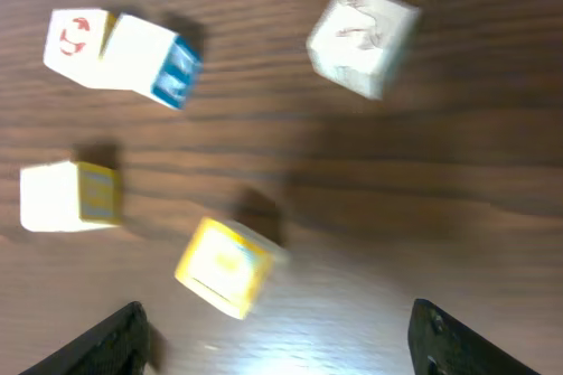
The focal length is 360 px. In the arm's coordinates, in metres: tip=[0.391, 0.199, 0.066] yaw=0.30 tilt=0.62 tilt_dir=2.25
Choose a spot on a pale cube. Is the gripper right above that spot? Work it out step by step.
Pale cube: at (67, 188)
Going straight down, the gripper lands at: (313, 298)
Error right in the image ≈ -0.109 m
Error up in the image ≈ 0.049 m
Image right, in the arm's axes = (cos(yaw), sin(yaw)) = (cos(0.30), sin(0.30)) = (0.955, 0.296)
Image up, in the arm's axes = (-sin(yaw), cos(yaw)) = (-0.296, 0.955)
Move = error right × image right + error up × image up = -0.109 × (0.955, 0.296) + 0.049 × (-0.296, 0.955) = (-0.119, 0.015) m
Target = tip + move = (0.391, 0.199) + (-0.119, 0.015) = (0.272, 0.214) m
Length of the move = √((-0.119)² + 0.015²) = 0.120 m
Lined up (within 0.02 m)? 0.120 ≥ 0.02, so no
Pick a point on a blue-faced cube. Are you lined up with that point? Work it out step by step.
Blue-faced cube: at (152, 55)
Going straight down, the gripper lands at: (313, 298)
Error right in the image ≈ -0.065 m
Error up in the image ≈ 0.107 m
Image right, in the arm's axes = (cos(yaw), sin(yaw)) = (cos(0.30), sin(0.30)) = (0.955, 0.296)
Image up, in the arm's axes = (-sin(yaw), cos(yaw)) = (-0.296, 0.955)
Move = error right × image right + error up × image up = -0.065 × (0.955, 0.296) + 0.107 × (-0.296, 0.955) = (-0.094, 0.083) m
Target = tip + move = (0.391, 0.199) + (-0.094, 0.083) = (0.297, 0.282) m
Length of the move = √((-0.094)² + 0.083²) = 0.125 m
Lined up (within 0.02 m)? 0.125 ≥ 0.02, so no
